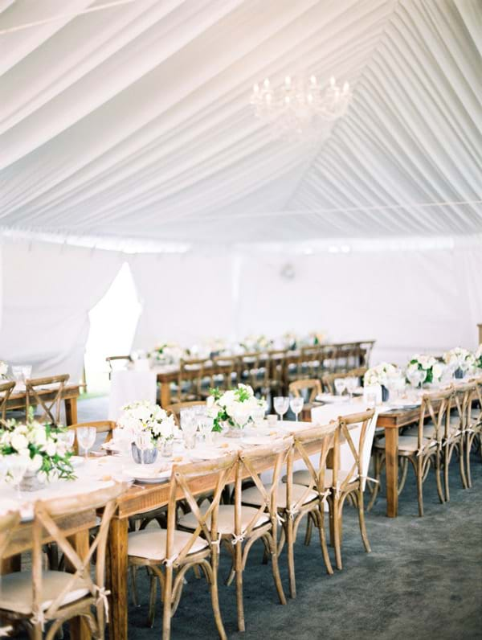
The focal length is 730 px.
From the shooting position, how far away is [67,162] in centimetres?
724

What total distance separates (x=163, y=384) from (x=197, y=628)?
5231 millimetres

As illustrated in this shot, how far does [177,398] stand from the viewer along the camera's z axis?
29.6 feet

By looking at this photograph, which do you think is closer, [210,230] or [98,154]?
[98,154]

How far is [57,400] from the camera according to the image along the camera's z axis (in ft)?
22.7

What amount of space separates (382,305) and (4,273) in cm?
783

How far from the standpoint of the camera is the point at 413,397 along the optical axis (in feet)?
20.8

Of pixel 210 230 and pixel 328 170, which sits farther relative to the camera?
pixel 210 230

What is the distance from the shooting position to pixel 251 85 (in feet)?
23.2

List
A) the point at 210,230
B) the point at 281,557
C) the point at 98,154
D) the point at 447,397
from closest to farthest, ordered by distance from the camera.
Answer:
the point at 281,557, the point at 447,397, the point at 98,154, the point at 210,230

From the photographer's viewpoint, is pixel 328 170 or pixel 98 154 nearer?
pixel 98 154

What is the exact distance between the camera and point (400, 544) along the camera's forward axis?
4.84m

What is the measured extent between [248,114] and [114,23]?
2.93m

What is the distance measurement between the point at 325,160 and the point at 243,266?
5.36 meters

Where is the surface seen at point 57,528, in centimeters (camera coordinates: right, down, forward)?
(-70, 79, 278)

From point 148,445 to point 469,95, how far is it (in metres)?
5.42

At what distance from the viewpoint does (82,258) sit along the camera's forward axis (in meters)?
11.3

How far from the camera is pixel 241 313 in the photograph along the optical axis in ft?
52.5

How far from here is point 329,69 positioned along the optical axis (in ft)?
25.6

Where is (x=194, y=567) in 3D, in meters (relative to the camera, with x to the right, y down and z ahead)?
(-0.28, 1.46, 4.33)

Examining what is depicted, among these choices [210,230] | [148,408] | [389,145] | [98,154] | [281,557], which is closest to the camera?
[148,408]

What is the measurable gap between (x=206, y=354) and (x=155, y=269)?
3479mm

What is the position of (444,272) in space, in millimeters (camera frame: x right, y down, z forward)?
(3857, -905, 13867)
